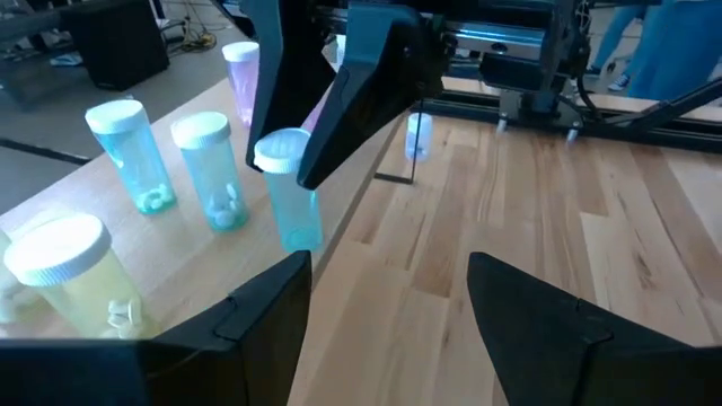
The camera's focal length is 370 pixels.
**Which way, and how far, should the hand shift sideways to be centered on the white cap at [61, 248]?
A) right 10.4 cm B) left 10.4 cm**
B

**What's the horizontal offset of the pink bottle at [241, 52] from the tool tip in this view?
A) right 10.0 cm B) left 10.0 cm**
B

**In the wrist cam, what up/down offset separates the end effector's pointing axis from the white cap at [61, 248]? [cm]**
up 0.5 cm

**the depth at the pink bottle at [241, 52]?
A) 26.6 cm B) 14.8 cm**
A

